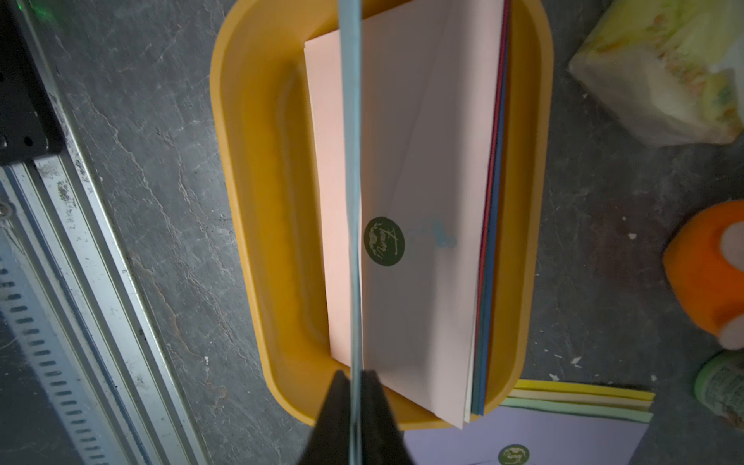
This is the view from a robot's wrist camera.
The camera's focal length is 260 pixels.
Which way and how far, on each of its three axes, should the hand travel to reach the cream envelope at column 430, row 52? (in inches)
Right by 1.2 in; up by 4.1 in; forward by 3.2 in.
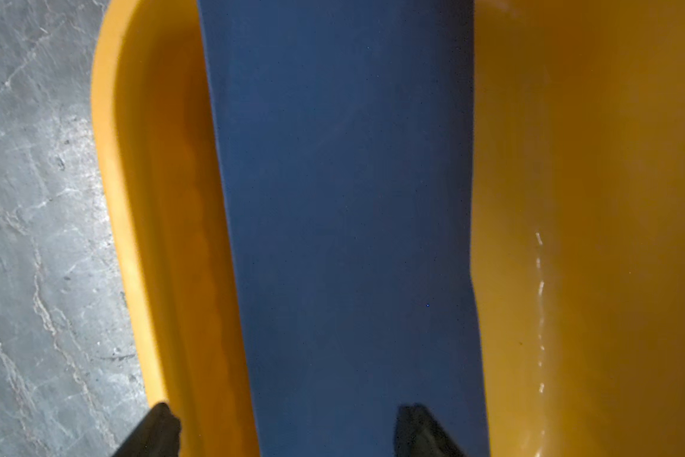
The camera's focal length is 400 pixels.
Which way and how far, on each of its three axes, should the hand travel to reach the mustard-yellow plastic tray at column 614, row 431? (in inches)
Right by 4.7 in; down by 2.2 in; forward by 1.4 in.
